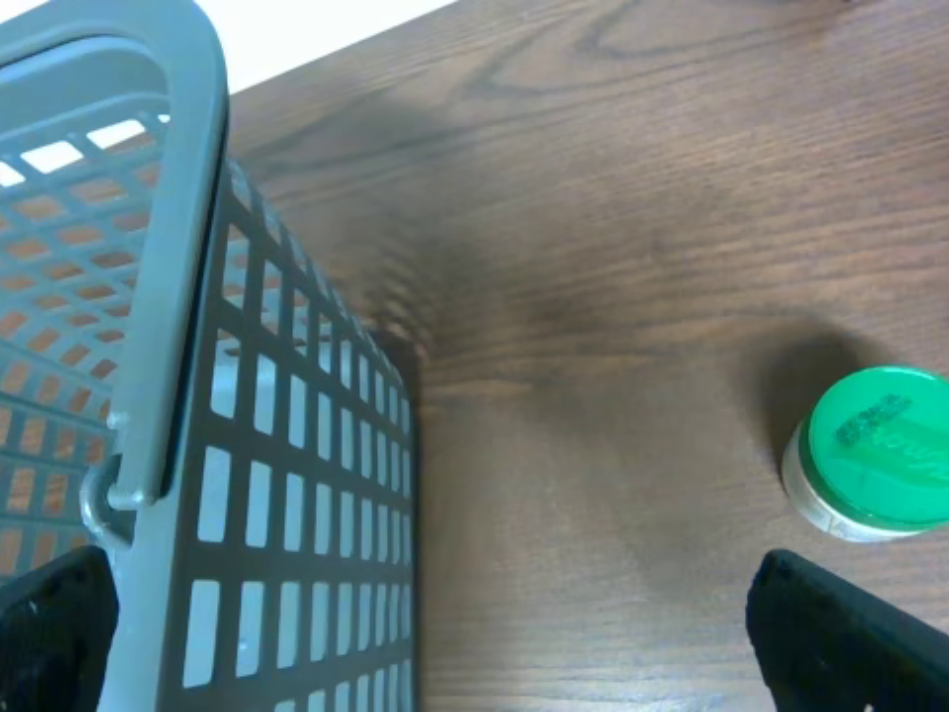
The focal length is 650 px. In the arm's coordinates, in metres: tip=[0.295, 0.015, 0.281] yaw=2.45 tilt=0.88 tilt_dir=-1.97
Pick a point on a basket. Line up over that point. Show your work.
Basket: pixel (97, 374)
Going straight down, the gripper lands at: (604, 605)
Gap right in the picture ≈ -0.320 m
Gap up in the picture ≈ 0.144 m
Picture right, in the arm's axes = (cos(yaw), sin(yaw)) = (cos(2.45), sin(2.45)) = (-0.770, 0.638)
Picture up, in the arm's axes = (-sin(yaw), cos(yaw)) = (-0.638, -0.770)
Move = gap right × picture right + gap up × picture up = -0.320 × (-0.770, 0.638) + 0.144 × (-0.638, -0.770) = (0.155, -0.315) m
Target = tip + move = (0.295, 0.015) + (0.155, -0.315) = (0.450, -0.300) m
Length of the move = √(0.155² + (-0.315)²) = 0.351 m
Lined up already (within 0.02 m)? 0.351 ≥ 0.02, so no
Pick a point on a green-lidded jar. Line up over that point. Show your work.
Green-lidded jar: pixel (892, 453)
Going straight down, the gripper lands at: (604, 605)
Gap right in the picture ≈ 0.125 m
Gap up in the picture ≈ 0.057 m
Picture right, in the arm's axes = (cos(yaw), sin(yaw)) = (cos(2.45), sin(2.45)) = (-0.770, 0.638)
Picture up, in the arm's axes = (-sin(yaw), cos(yaw)) = (-0.638, -0.770)
Move = gap right × picture right + gap up × picture up = 0.125 × (-0.770, 0.638) + 0.057 × (-0.638, -0.770) = (-0.133, 0.036) m
Target = tip + move = (0.295, 0.015) + (-0.133, 0.036) = (0.162, 0.051) m
Length of the move = √((-0.133)² + 0.036²) = 0.138 m
Lined up already (within 0.02 m)? 0.138 ≥ 0.02, so no
